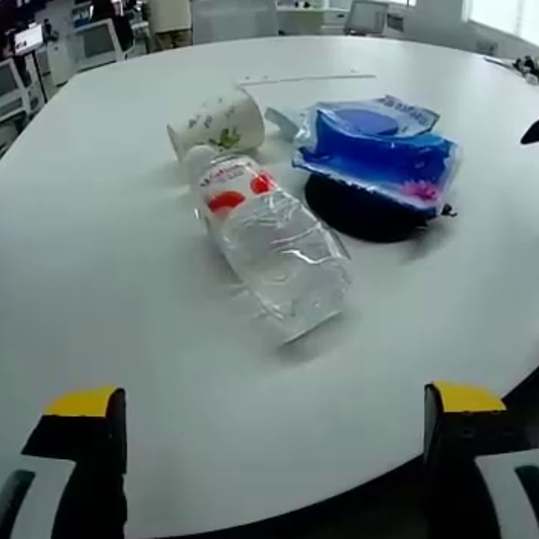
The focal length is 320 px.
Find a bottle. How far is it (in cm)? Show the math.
Pixel: (287, 258)
Endpoints: (225, 258), (302, 205)
Size in the image = sqrt((302 - 225)^2 + (258 - 205)^2) = 93 px
Real size: about 5.5 cm
Distance from the camera = focal length * real size / size in the image = 320 * 5.5 / 93 = 18.9 cm
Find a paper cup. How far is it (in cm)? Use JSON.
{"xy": [228, 124], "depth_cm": 28.4}
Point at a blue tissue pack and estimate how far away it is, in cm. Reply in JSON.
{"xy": [378, 147], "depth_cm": 25.6}
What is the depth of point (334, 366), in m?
0.169
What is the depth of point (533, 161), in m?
0.354
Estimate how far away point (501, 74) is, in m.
0.857
